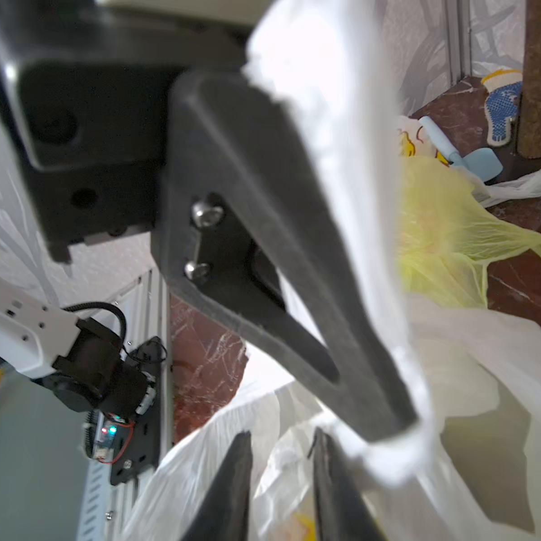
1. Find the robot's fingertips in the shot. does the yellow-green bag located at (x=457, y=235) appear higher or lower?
higher
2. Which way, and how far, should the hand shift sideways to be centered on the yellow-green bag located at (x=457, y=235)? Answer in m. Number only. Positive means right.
0.178
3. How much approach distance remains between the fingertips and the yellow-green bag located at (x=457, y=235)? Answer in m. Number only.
0.230
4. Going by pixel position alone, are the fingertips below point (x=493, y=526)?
no
